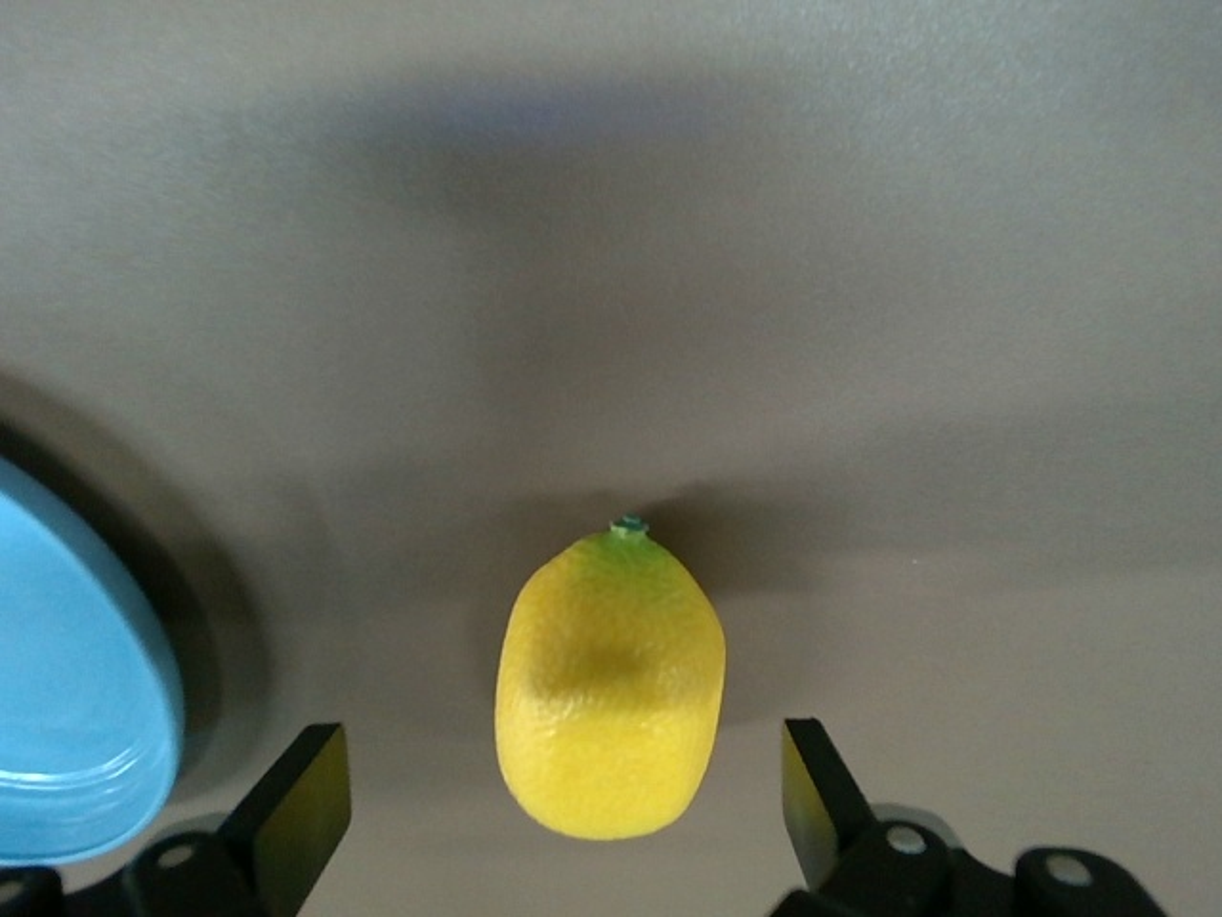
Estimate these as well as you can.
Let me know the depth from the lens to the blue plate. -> about 261 millimetres
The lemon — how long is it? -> about 84 millimetres
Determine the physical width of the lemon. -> about 57 millimetres
